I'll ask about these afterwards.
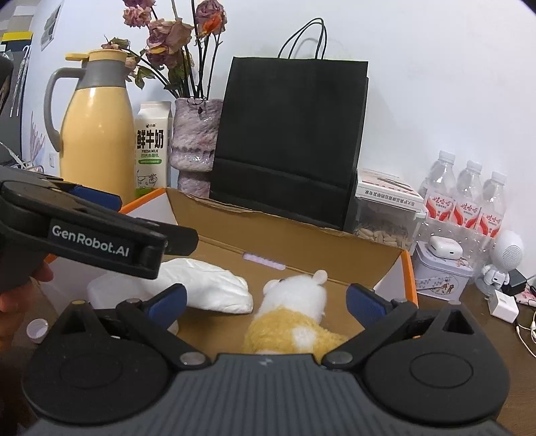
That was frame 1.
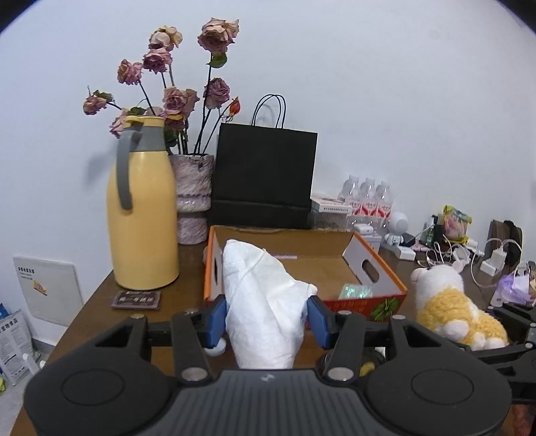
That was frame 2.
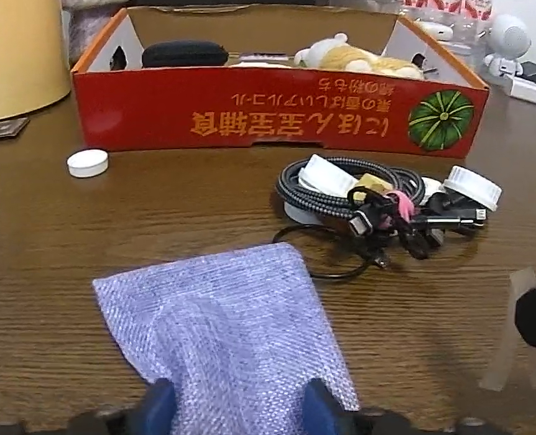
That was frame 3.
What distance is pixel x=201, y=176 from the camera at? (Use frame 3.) 0.318 m
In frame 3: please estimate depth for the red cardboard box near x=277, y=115 0.344 m
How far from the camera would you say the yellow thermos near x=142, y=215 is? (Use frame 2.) 0.373 m
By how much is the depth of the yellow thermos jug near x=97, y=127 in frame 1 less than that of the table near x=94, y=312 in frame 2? 0.056 m
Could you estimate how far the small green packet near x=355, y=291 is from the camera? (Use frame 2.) 0.394 m
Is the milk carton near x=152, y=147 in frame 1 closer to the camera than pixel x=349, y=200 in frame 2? yes
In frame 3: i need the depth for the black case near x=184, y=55 0.362 m
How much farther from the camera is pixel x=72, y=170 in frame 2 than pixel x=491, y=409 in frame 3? 0.457 m
